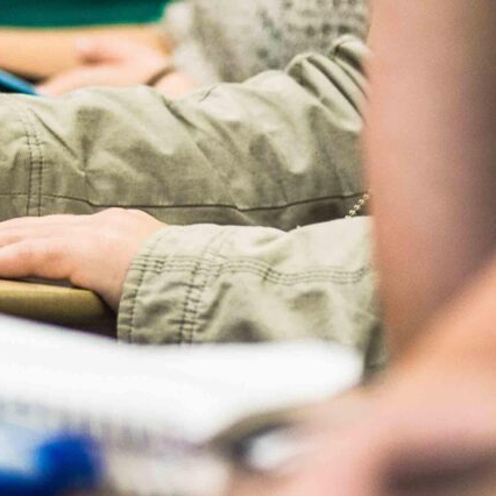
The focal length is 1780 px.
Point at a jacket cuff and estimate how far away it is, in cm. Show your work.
Position in the image: (169, 284)
Edge pixels: (135, 342), (205, 225)
Span in pixels = sqrt((205 - 135)**2 + (342 - 225)**2) = 136 px
Physical span ~ 9.5 cm
Distance = focal length * physical span / span in pixels = 1780 * 9.5 / 136 = 124.3 cm
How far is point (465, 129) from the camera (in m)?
0.91
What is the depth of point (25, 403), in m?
0.75
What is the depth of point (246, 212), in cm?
149.4
